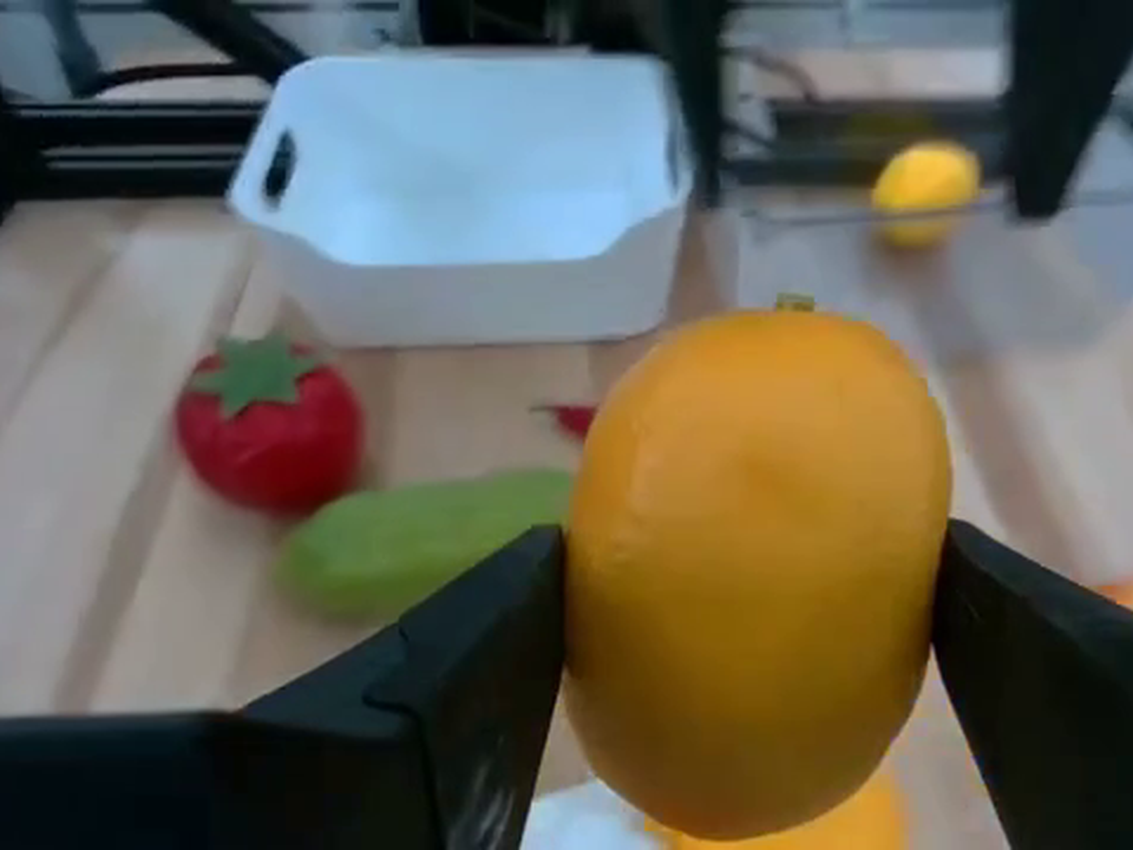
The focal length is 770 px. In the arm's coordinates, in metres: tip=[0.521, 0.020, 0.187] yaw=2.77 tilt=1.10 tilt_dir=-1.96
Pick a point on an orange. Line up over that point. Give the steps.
Orange: pixel (758, 567)
Where the gripper would land: (748, 561)
Gap right in the image ≈ -0.002 m
Gap up in the image ≈ -0.011 m
Image right, in the arm's axes = (cos(yaw), sin(yaw)) = (cos(2.77), sin(2.77)) = (-0.932, 0.363)
Image up, in the arm's axes = (-sin(yaw), cos(yaw)) = (-0.363, -0.932)
Move = gap right · image right + gap up · image up = -0.002 · (-0.932, 0.363) + (-0.011) · (-0.363, -0.932) = (0.006, 0.010) m
Target = tip + move = (0.521, 0.020) + (0.006, 0.010) = (0.527, 0.030) m
Length of the move = √(0.006² + 0.010²) = 0.012 m
Lined up before moving (within 0.02 m)? 0.012 < 0.02, so yes
